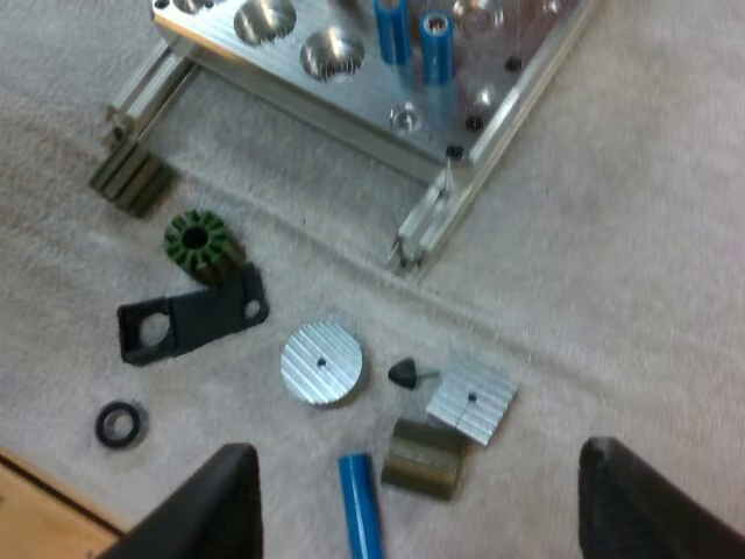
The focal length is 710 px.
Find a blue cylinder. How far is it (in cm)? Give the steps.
Location: (355, 466)
Edge pixels: (345, 509), (376, 505)
Apparent span = √((376 - 345)² + (509 - 505)²) = 31 px
Actual span ≈ 1.8 cm
Distance from the camera = focal length × actual span / apparent span = 710 × 1.8 / 31 = 41.2 cm
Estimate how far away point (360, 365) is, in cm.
41.6
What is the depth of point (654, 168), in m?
0.46
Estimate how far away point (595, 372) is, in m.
0.43
